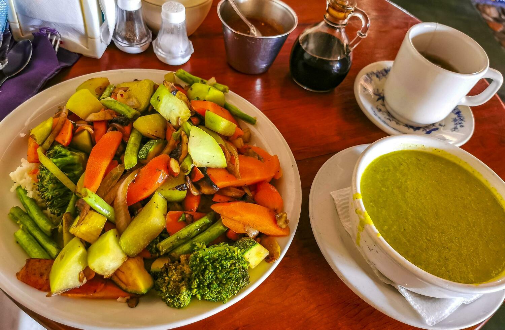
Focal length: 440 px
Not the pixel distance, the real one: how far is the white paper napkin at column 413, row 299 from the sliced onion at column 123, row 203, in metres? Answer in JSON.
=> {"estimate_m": 0.249}
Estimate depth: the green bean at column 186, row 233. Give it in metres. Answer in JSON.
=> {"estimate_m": 0.362}
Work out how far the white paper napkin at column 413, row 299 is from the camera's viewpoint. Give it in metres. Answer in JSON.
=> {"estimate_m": 0.345}
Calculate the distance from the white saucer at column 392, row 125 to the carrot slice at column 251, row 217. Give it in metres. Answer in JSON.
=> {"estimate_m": 0.227}
